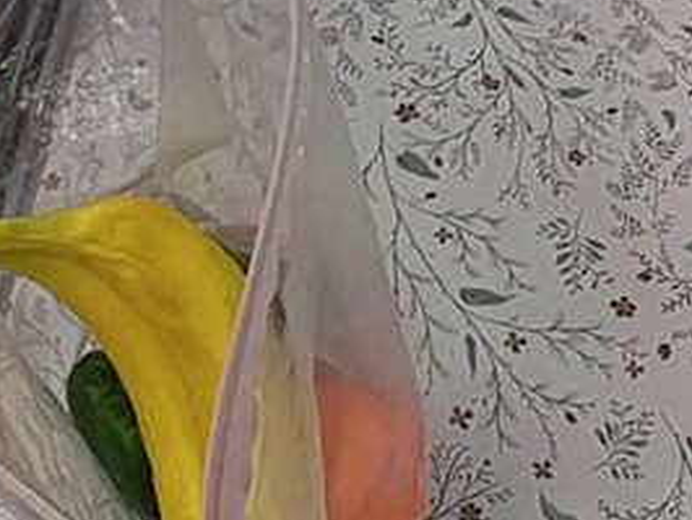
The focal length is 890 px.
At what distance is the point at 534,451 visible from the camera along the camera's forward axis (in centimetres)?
48.4

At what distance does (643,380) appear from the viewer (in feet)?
1.686

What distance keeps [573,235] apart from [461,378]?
0.453ft

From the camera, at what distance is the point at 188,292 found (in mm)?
269

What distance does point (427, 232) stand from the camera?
566 mm

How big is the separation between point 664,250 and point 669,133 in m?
0.118

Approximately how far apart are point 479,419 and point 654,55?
37.8cm

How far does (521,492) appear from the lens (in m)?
0.468

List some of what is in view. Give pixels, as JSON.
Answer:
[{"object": "bag", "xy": [87, 219]}]

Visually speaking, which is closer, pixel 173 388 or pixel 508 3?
pixel 173 388

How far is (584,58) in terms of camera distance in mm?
685

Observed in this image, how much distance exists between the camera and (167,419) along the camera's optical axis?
269mm

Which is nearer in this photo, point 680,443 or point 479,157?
point 680,443

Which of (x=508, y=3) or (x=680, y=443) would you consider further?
(x=508, y=3)

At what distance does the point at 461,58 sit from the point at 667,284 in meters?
0.240

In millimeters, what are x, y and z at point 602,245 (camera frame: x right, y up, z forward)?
(170, 8, 573)

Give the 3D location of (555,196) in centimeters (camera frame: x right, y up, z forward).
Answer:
(14.3, 4.3, 59.4)

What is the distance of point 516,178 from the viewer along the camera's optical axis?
23.69 inches
